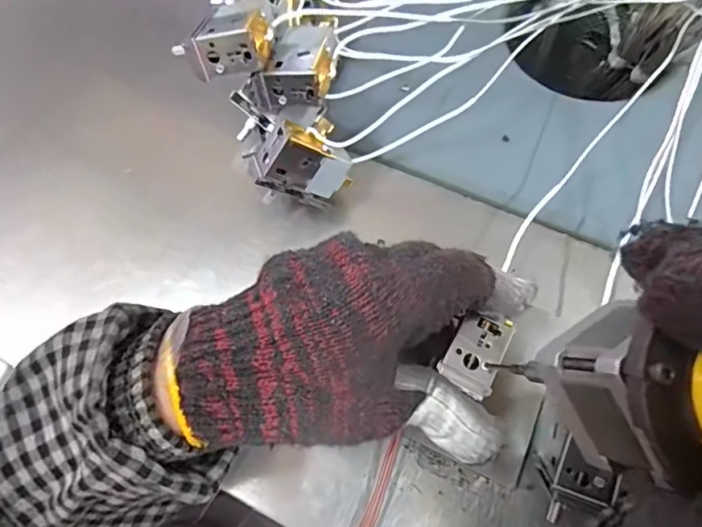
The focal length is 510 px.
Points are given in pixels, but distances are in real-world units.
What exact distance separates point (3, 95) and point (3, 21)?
69 mm

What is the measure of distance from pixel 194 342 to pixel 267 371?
0.110 feet

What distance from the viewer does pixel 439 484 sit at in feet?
0.965

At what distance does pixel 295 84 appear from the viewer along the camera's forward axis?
27.3 cm

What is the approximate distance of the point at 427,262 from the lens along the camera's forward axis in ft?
0.696

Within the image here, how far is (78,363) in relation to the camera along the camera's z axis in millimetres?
200

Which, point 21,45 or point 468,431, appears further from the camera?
point 21,45

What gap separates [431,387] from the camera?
21.8 cm

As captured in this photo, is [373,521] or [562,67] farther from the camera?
[562,67]

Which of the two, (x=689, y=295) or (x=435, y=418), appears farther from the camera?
(x=435, y=418)

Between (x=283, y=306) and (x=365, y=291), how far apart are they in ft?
0.110

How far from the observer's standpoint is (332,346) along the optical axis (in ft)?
0.639

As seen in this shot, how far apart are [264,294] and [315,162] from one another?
117 millimetres

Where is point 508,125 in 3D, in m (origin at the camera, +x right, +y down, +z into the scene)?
(0.108, -0.096, 0.357)

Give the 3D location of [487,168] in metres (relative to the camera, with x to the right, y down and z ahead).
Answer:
(0.092, -0.065, 0.352)

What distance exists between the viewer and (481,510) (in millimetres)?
291

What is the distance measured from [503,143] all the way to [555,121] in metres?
0.040

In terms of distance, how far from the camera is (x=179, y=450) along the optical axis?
0.205 m

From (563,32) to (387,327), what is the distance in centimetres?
38.3

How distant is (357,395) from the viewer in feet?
0.668

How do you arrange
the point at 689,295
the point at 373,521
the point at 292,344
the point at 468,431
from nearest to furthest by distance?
1. the point at 689,295
2. the point at 292,344
3. the point at 468,431
4. the point at 373,521

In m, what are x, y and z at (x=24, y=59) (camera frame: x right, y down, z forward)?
(-0.263, -0.164, 0.387)

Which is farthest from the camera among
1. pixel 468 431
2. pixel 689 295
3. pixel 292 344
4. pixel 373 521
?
pixel 373 521
